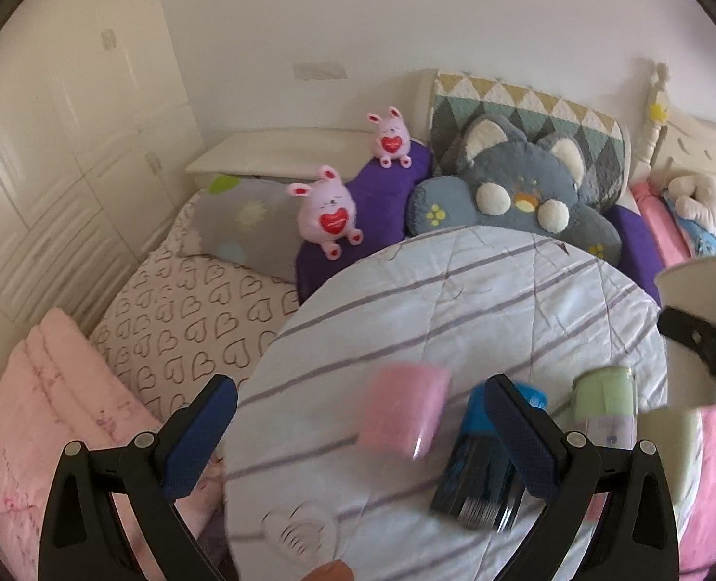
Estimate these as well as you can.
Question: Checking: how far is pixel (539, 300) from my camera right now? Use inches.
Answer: About 12 inches

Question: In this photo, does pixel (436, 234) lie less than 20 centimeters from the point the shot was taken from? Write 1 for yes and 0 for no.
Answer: 0

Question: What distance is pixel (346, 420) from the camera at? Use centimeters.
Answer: About 24 centimeters

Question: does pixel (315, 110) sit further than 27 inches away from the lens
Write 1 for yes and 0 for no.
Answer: 1

